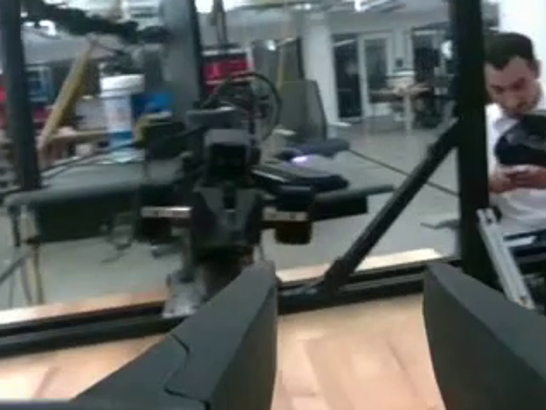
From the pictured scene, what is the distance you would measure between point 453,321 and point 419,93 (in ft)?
15.000

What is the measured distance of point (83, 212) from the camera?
109.6 centimetres

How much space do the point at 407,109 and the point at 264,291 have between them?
14.924 ft

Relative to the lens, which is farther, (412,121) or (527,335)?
(412,121)

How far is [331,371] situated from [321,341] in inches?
2.74

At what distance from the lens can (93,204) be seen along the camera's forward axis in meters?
1.093

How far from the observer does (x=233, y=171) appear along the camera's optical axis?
58.2cm

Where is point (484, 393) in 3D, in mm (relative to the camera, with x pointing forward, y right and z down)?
(78, 30, 27)

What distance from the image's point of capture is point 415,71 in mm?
4437

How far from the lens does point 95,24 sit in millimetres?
1207

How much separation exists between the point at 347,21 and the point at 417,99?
836mm

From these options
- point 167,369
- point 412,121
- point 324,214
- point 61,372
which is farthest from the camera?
point 412,121

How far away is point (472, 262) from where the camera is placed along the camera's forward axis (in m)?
0.801

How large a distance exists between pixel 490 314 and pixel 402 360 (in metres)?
0.568

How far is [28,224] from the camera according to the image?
1103 millimetres

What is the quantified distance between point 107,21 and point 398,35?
11.720 feet

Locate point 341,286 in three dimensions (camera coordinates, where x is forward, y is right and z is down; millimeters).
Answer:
(800, 100, 117)

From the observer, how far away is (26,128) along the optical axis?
3.427 ft

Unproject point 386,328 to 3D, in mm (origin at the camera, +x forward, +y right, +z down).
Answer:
(690, 142, 153)

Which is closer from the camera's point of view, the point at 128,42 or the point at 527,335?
the point at 527,335

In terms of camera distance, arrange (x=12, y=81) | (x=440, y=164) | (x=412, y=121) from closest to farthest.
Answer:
(x=440, y=164) < (x=12, y=81) < (x=412, y=121)

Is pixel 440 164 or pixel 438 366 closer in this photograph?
pixel 438 366

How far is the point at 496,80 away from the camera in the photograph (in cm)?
151.3
